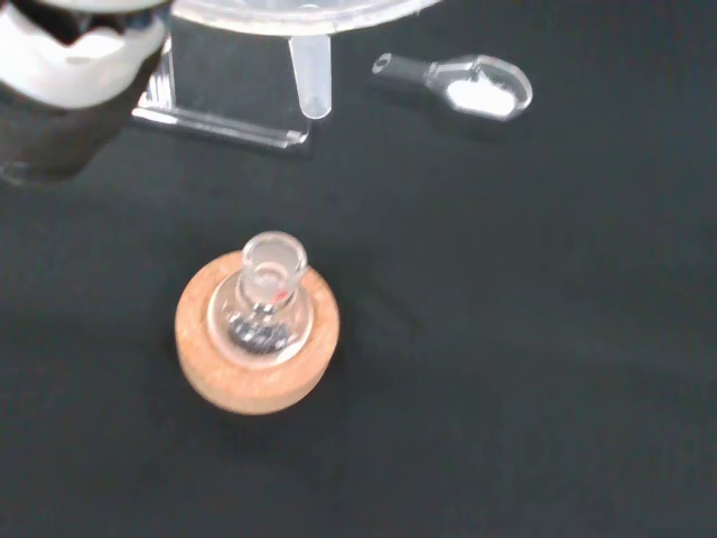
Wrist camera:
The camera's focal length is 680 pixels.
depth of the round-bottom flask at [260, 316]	30.7 cm.
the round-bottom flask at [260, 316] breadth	4.8 cm.
